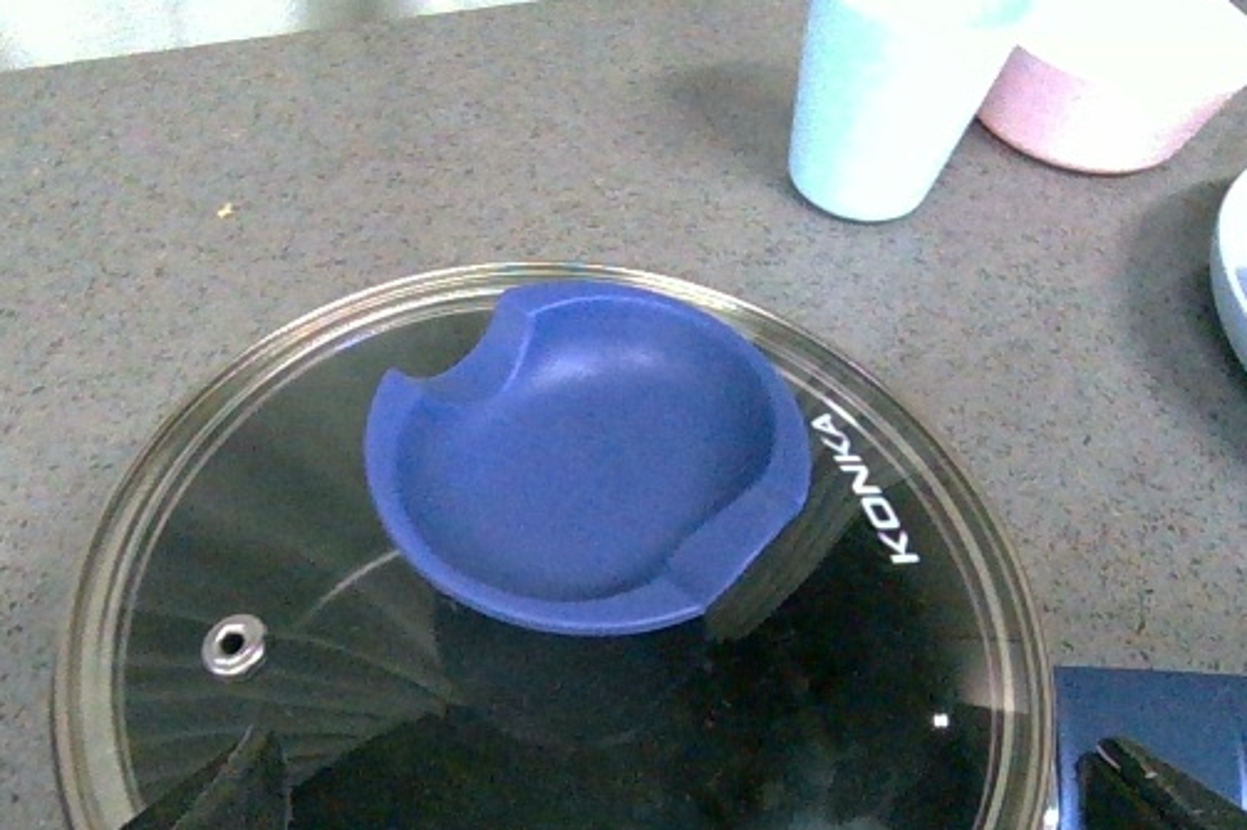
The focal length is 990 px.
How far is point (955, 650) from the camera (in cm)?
17.7
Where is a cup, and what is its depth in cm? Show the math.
Location: (945, 48)
Opposite edges: (802, 68), (984, 94)
Size in pixels = sqrt((984 - 802)**2 + (94 - 68)**2) = 184 px
Physical size ~ 6.4 cm
Depth = focal length * physical size / size in pixels = 990 * 6.4 / 184 = 34.4 cm
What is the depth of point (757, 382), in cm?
14.7
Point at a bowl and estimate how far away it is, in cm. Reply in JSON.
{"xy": [1134, 50], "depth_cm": 45.5}
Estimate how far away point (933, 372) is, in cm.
34.1
